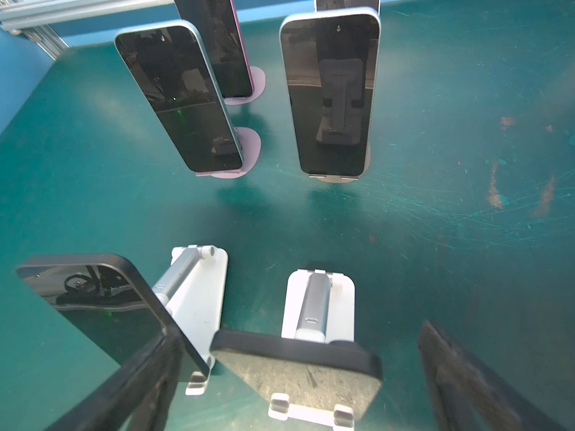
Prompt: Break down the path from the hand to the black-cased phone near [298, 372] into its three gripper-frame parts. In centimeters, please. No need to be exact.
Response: Go 0 cm to the right, 2 cm down and 0 cm back.

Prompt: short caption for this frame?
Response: Phones on stands on a dark green table

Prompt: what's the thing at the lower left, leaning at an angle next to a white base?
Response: It's a phone with a dark case, propped on a white folding stand.

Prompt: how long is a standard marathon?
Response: A standard marathon is 42.195 km, about 26.2 miles.

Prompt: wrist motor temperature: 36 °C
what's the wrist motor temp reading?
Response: The wrist motor is reading 36 °C.

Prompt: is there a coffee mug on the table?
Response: No, no mug in view.

